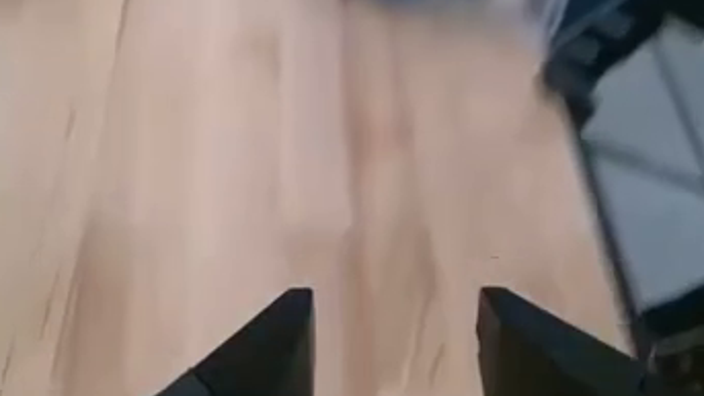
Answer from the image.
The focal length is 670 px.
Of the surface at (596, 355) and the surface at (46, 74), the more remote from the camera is the surface at (46, 74).
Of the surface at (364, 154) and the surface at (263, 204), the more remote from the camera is the surface at (364, 154).
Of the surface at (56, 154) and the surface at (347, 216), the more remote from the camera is the surface at (347, 216).
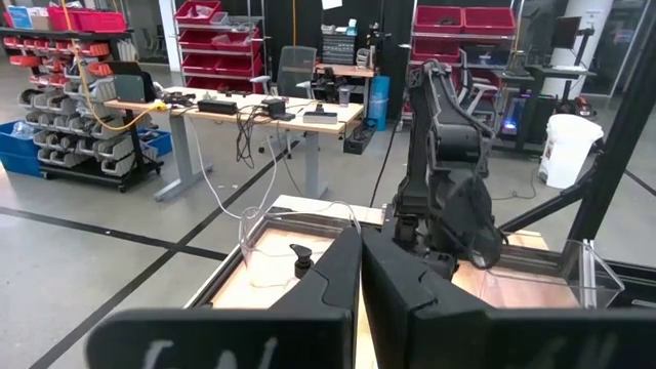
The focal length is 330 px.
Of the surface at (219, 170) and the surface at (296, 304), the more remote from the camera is the surface at (219, 170).
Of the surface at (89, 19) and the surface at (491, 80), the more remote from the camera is the surface at (491, 80).
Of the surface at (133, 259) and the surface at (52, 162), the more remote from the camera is the surface at (52, 162).
